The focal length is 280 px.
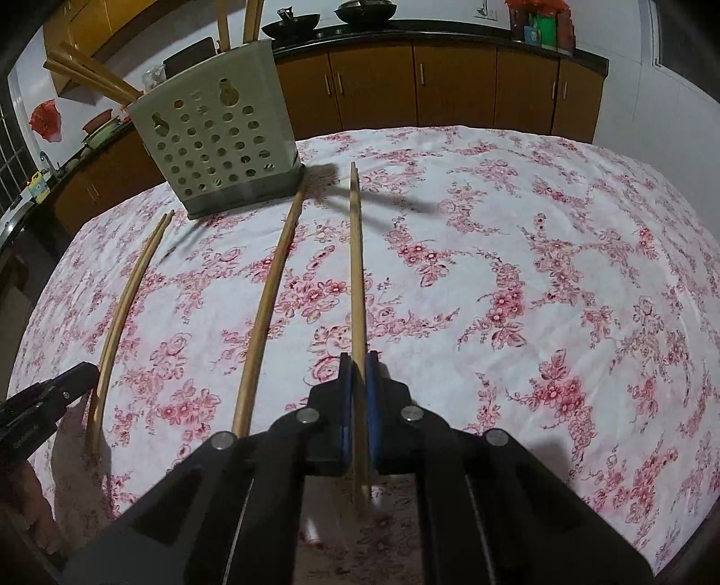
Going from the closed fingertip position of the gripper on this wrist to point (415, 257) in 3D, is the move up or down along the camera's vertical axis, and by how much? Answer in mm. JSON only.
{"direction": "up", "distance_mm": 59}

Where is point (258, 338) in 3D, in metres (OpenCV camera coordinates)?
(-0.056, 0.025, 0.147)

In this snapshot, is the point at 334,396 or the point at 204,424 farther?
the point at 204,424

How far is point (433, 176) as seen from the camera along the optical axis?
0.747 ft

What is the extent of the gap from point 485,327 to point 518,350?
2.2cm

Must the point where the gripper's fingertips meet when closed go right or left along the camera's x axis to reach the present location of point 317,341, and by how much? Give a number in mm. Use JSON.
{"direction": "left", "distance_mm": 23}

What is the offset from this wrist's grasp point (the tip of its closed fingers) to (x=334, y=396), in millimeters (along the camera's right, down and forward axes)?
(-9, -1, -39)

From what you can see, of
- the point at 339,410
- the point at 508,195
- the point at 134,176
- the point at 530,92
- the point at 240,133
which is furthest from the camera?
the point at 134,176

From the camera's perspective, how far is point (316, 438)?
2.83 inches

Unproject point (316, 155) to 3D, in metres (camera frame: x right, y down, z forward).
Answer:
(-0.047, -0.157, 0.283)

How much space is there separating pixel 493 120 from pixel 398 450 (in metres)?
1.573

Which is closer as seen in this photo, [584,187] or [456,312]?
[456,312]

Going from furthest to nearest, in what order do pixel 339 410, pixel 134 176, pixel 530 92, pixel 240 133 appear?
pixel 134 176 → pixel 530 92 → pixel 240 133 → pixel 339 410

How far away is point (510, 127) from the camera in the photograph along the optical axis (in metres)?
1.125

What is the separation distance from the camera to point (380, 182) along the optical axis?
0.230 m

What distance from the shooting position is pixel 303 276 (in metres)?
0.173

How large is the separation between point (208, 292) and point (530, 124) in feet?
5.464

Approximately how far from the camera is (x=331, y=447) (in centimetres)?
6.8

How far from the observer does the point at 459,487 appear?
0.165 ft

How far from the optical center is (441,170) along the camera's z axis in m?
0.234

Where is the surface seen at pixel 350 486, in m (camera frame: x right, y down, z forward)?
(-0.003, 0.083, 0.098)

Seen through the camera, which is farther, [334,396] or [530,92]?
[530,92]

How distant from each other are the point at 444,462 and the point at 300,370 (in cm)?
9.2

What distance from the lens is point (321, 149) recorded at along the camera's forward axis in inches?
11.42

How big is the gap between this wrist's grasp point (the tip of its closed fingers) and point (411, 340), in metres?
0.030

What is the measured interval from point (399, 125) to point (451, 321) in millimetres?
1364

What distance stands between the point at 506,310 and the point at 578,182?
0.710ft
